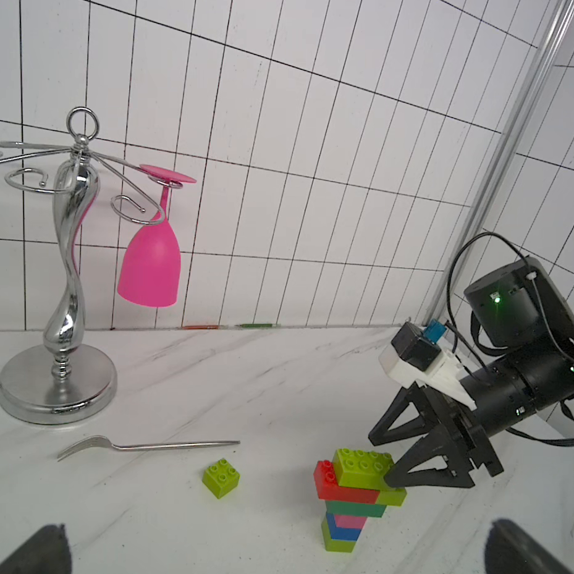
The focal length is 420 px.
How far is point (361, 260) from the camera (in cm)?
93.2
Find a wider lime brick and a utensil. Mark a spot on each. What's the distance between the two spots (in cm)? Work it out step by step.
Wider lime brick: at (359, 466), depth ≈ 42.8 cm
Utensil: at (96, 441), depth ≈ 50.1 cm
Difference across the image ≈ 30.1 cm
Depth difference = 50.1 − 42.8 = 7.3 cm
Straight-line distance = √(difference across the image² + depth difference²) = √(30.1² + 7.3²) = 31.0 cm
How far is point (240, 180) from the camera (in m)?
0.73
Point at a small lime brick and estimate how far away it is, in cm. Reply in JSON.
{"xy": [219, 477], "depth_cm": 48.5}
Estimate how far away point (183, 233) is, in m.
0.74
